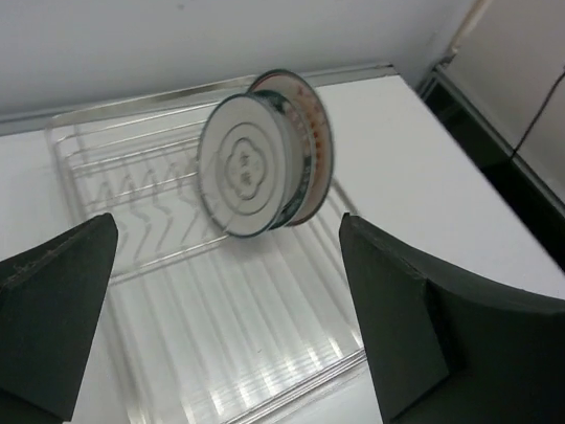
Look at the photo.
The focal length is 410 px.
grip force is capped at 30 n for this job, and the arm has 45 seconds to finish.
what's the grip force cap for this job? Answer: the grip force is capped at 30 n.
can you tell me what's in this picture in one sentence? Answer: a few plates stand upright in a white dish rack on a white surface, with two dark gripper fingers in the foreground.
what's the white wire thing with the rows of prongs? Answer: a dish rack
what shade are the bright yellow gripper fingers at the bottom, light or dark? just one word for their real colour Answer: black
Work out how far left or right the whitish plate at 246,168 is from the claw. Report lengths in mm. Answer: right: 11
